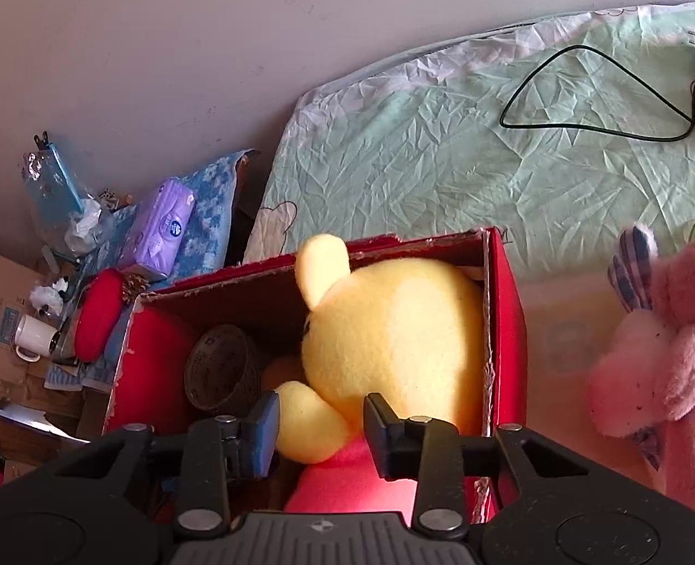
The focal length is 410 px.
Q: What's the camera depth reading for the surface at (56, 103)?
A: approx. 62.0 cm
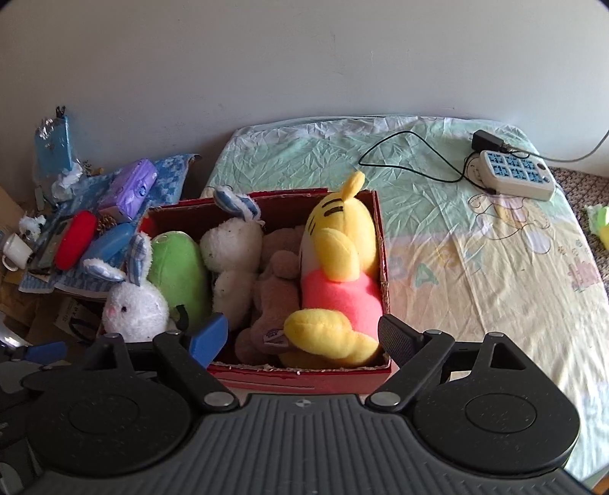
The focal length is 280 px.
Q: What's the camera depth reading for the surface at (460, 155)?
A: approx. 49.6 cm
